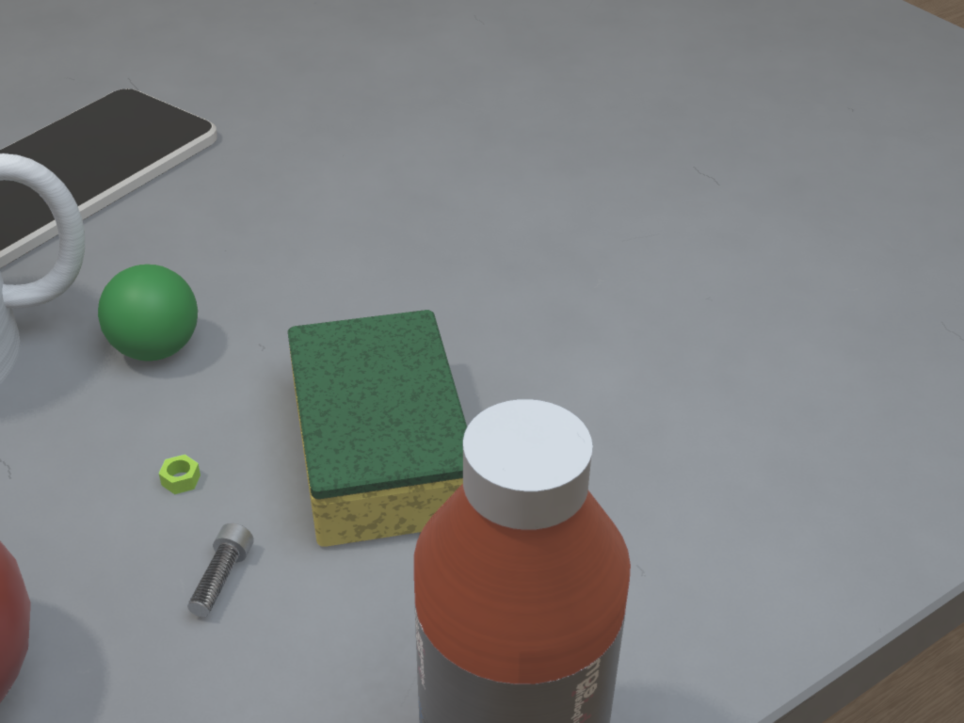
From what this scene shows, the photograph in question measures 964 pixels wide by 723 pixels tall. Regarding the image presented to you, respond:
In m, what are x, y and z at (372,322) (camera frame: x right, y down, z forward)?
(-0.043, -0.015, 0.484)

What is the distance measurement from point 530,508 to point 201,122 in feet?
1.41

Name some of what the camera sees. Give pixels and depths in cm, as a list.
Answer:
- nut (176, 468): 46.3 cm
- ball (148, 312): 48.7 cm

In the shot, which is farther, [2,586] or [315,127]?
[315,127]

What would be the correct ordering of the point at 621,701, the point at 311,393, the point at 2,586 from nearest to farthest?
the point at 2,586 → the point at 621,701 → the point at 311,393

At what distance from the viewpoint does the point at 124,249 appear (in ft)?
1.88

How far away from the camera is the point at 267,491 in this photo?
1.504 feet

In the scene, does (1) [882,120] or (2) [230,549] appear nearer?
(2) [230,549]

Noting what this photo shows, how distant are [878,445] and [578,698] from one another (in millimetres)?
220

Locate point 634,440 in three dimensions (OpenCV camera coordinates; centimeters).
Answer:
(6.0, 3.1, 48.1)

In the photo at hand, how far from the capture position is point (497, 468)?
0.915 feet

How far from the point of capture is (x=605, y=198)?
610mm

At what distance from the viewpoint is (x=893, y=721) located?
1.20 m

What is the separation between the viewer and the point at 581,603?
29.3 centimetres

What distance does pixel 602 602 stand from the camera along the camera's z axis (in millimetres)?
297

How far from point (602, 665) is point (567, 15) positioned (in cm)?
53.8

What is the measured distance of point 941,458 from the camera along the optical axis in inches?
18.72

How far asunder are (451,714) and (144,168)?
38.0 cm
